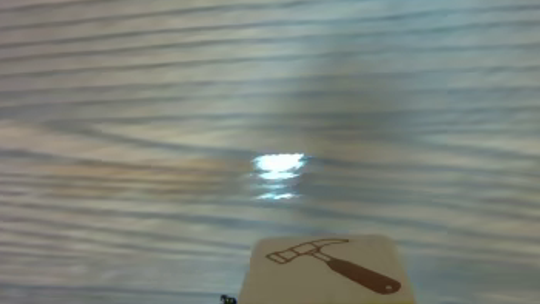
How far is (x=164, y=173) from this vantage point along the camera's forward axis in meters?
0.225

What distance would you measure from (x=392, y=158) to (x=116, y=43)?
0.126 meters

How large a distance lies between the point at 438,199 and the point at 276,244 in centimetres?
12.2

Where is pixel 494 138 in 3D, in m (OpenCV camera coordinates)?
(0.094, -0.006, 0.198)

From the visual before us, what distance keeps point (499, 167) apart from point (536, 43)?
0.174 feet

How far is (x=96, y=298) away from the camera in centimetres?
23.8

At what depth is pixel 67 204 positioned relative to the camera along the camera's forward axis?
235mm

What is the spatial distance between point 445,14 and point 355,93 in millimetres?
49

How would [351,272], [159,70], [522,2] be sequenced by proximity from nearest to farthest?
[351,272] < [522,2] < [159,70]

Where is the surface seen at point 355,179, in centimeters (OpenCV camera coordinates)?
(3.7, 1.2, 21.1)

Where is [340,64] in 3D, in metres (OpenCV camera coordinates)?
(0.030, -0.037, 0.206)

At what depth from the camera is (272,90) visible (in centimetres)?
21.3

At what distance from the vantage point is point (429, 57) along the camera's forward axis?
200mm

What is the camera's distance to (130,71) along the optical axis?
0.730ft

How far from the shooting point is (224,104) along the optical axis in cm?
21.7

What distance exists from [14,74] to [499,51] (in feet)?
0.674

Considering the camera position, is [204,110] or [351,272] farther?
[204,110]

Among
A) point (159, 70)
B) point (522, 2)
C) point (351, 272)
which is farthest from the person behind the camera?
point (159, 70)

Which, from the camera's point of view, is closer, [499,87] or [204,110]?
[499,87]

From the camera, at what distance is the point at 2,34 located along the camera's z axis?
23.0cm

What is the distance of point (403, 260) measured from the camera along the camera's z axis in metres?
0.211

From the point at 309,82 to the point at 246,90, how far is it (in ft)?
0.088

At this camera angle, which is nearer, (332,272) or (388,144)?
(332,272)
